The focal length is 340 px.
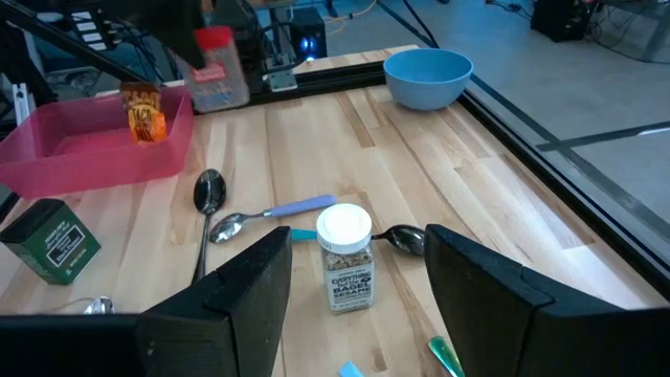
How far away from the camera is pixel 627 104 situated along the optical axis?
216.7 cm

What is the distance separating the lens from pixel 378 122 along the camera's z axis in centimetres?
59.2

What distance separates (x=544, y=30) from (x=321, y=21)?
83.97 inches

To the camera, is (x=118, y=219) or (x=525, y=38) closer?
(x=118, y=219)

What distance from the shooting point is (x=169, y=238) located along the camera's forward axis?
0.423 metres

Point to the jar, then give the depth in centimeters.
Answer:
[215, 72], 37.6 centimeters

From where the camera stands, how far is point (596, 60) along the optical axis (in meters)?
2.676

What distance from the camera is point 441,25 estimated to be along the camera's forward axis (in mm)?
3556

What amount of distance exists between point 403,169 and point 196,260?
29.9cm

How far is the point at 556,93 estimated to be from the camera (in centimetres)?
233.8

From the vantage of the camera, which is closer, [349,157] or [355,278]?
[355,278]

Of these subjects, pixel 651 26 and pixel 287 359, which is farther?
pixel 651 26

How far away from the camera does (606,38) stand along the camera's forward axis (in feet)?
9.446

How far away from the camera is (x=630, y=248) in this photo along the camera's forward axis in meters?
0.345

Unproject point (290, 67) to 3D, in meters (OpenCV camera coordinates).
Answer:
(-0.086, -0.237, 0.684)

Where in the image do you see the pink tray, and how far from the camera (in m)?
[64,157], 0.454 m

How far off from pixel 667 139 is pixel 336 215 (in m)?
2.449

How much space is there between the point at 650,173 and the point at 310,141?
1.977m

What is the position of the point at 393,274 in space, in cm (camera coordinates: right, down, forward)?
(6.3, 9.5, 36.2)
